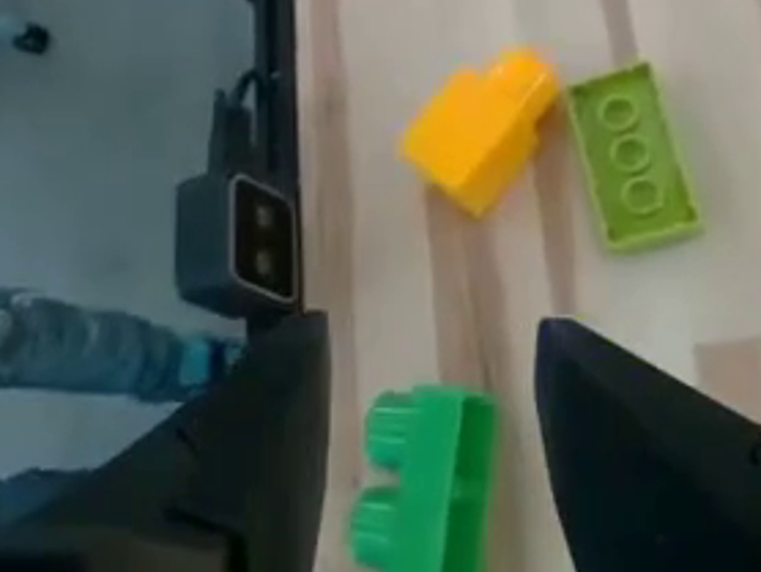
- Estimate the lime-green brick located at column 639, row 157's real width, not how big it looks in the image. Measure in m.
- That'd be about 0.031 metres.
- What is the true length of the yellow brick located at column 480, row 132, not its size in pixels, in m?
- Around 0.062 metres, longest side.
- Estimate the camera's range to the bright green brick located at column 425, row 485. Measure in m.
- About 0.281 metres from the camera.
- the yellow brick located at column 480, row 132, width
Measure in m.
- 0.041 metres
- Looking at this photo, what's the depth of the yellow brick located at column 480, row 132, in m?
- Around 0.315 metres.
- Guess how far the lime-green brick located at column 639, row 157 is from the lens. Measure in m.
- Roughly 0.308 metres from the viewpoint.
